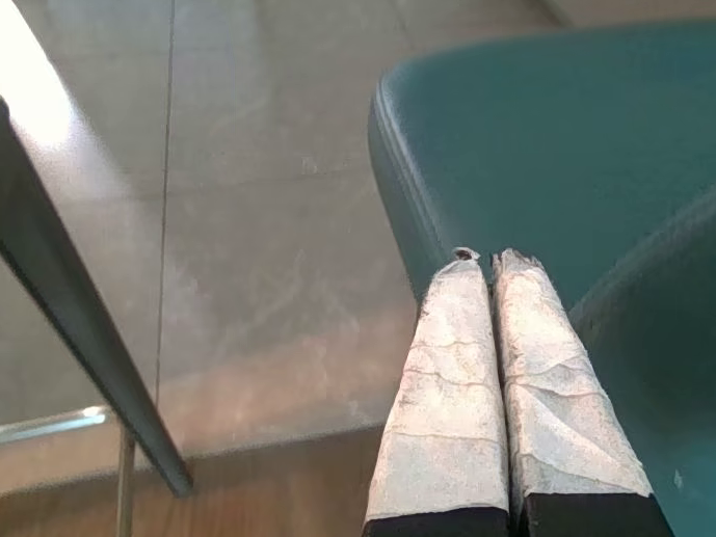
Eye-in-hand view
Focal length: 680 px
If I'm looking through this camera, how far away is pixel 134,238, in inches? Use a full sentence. Pixel 134,238 is at a depth of 48.9in.
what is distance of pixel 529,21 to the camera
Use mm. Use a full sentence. The camera is separated from pixel 529,21 by 1795mm.
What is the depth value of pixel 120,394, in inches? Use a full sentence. Relative to the camera, pixel 120,394 sits at a depth of 27.6in.
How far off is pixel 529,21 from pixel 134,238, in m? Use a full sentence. distance from pixel 134,238 to pixel 529,21 is roughly 1.181m
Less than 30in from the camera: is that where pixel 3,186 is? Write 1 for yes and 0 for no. 1
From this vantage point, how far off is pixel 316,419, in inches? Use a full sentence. Pixel 316,419 is at a depth of 37.3in.
